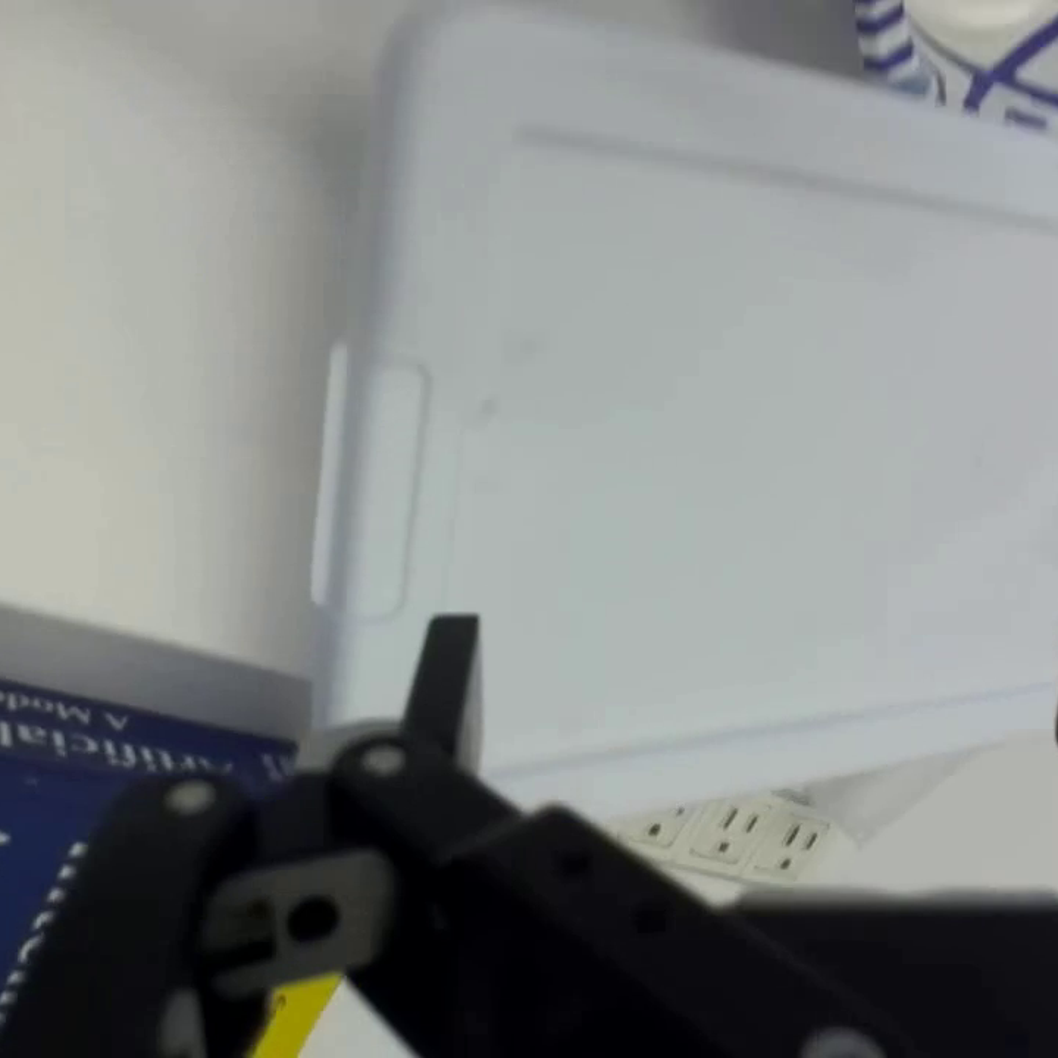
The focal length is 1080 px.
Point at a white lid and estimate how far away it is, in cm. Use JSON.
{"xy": [783, 387], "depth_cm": 28.8}
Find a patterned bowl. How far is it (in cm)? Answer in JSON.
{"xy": [1045, 63], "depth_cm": 29.1}
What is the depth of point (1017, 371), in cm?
32.8
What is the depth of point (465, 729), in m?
0.131
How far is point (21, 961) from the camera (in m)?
0.262
